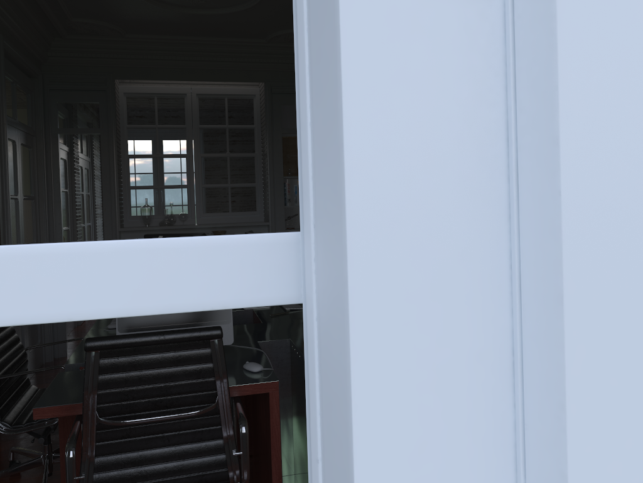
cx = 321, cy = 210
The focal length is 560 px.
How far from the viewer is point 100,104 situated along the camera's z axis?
5.39 m

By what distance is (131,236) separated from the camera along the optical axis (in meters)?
5.65

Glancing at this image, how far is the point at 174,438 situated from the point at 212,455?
151 mm

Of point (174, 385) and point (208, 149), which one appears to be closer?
point (174, 385)

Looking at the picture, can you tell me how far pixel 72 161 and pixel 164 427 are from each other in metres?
5.60

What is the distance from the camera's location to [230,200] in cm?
604

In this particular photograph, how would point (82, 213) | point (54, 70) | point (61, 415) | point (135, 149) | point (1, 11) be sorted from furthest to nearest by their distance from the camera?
point (82, 213)
point (135, 149)
point (54, 70)
point (1, 11)
point (61, 415)

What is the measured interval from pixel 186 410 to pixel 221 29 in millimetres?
3981

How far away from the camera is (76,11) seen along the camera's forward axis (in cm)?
446

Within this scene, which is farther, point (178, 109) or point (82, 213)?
point (82, 213)

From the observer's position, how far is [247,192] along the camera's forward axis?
6103mm

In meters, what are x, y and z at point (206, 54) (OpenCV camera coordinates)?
(-1.14, -1.55, 5.53)

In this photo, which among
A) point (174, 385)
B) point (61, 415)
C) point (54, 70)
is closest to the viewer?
point (174, 385)

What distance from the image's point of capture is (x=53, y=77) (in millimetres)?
5271

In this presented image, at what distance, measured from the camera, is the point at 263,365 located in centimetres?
236

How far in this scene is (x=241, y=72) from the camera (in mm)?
5723

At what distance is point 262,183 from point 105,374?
14.6 ft

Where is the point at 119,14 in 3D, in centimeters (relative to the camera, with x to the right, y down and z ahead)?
(-166, -161, 459)

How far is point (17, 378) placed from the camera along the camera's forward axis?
2870mm

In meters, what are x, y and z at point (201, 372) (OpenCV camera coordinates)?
(-0.40, 0.53, 1.83)

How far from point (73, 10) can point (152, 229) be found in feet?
6.91

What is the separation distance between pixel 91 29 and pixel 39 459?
359cm

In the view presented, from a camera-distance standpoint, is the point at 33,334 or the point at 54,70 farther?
the point at 54,70
